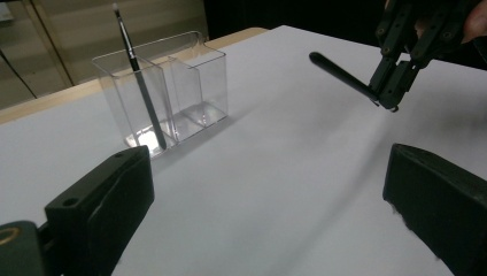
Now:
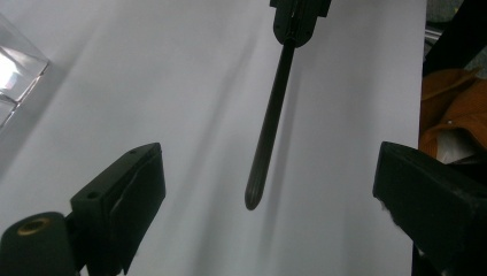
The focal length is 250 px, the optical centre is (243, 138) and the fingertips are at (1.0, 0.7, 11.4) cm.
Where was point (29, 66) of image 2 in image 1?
[218, 114]
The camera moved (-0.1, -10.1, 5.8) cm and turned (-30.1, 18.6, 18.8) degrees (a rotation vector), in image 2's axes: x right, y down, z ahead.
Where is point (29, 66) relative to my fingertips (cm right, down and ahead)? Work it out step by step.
Match in image 1: (218, 114)
Lens distortion: small
Without the rotation = (218, 114) rotated by (30.1, -18.6, -18.8) degrees = (78, -21)
Parallax in y = -21 − 66 = -87 px
Pixels from centre = -21 − 138 = -159 px
Depth = (focal length × move down − pixels from centre × move ahead) ÷ parallax = (250 × (-10.1) − (-159) × 5.8) ÷ (-87) = (-2525 − (-922.2)) ÷ (-87) = -1602.8 ÷ (-87) = 18.4 cm
Right of the camera ≈ -16.0 cm
Down from the camera ≈ -5.4 cm
Offset = (right, down, depth) − fingertips = (-16.0, -5.4, 18.4) − (1.0, 0.7, 11.4) = (-17.0, -6.1, 7.0) cm
Between the fingers? no
